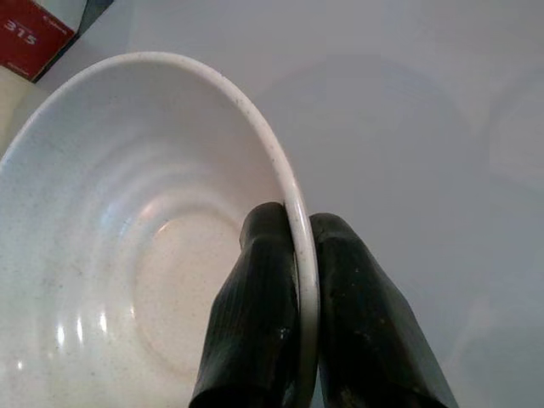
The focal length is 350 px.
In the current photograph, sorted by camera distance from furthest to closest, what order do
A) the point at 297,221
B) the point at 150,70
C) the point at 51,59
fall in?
the point at 51,59, the point at 150,70, the point at 297,221

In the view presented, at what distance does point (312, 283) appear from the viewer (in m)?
0.068

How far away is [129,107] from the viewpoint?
0.435ft

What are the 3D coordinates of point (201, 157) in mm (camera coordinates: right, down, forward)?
(-28, -17, 138)

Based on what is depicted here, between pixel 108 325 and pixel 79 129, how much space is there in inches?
3.48

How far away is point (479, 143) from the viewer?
4.82 inches

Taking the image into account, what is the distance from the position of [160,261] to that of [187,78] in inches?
3.36

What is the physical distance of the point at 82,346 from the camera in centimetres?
15.5

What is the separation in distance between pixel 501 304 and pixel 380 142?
0.073m

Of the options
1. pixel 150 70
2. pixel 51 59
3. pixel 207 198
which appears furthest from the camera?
pixel 51 59

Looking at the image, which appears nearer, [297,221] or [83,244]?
[297,221]

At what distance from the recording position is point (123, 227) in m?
0.162

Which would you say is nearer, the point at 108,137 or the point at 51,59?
the point at 108,137

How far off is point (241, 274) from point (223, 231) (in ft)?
0.246

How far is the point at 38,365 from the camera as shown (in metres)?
0.151

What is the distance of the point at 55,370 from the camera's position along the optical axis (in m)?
0.151

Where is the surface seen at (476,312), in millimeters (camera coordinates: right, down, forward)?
(62, 34, 104)

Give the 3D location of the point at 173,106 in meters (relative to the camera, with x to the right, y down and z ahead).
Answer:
(-0.036, -0.034, 0.126)

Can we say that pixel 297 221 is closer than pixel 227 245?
Yes

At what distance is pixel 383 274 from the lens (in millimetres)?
67

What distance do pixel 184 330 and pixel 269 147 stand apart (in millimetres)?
97

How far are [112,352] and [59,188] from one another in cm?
7.7

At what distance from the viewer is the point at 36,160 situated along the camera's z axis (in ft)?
0.480
